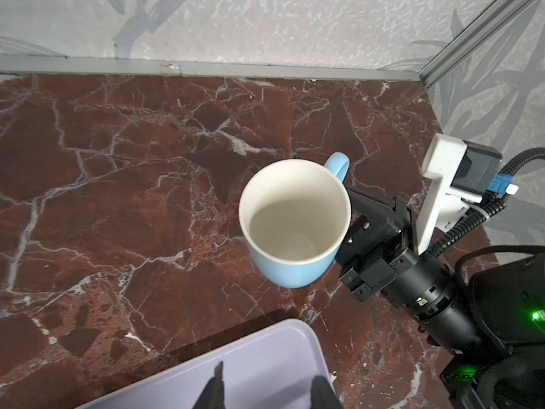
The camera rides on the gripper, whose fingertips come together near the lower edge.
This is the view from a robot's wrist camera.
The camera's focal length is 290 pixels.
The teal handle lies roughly 18.8 centimetres from the fingertips.
